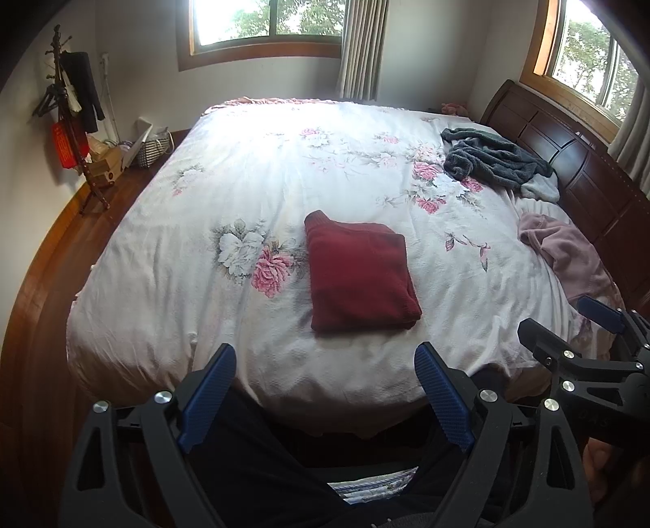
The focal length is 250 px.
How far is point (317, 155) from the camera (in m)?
0.953
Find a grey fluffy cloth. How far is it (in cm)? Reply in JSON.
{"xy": [486, 156], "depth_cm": 89.6}
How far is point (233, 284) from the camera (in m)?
0.539
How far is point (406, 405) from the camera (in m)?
0.457
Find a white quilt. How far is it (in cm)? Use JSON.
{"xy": [204, 265], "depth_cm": 55.7}
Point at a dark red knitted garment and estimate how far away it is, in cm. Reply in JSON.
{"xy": [362, 286], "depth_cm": 52.3}
